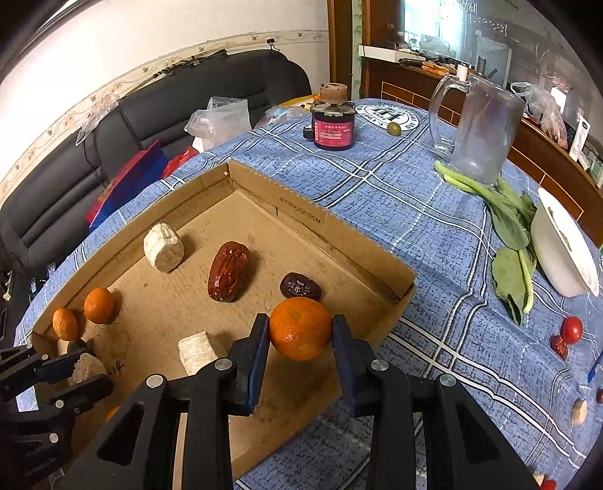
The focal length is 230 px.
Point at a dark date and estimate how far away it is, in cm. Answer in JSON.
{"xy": [300, 286], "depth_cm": 14.7}
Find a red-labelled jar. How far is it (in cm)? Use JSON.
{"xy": [334, 124], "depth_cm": 25.0}
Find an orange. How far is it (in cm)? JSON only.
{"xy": [300, 327], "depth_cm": 10.5}
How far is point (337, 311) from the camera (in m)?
0.152
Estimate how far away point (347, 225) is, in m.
0.144
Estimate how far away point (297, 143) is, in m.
0.285
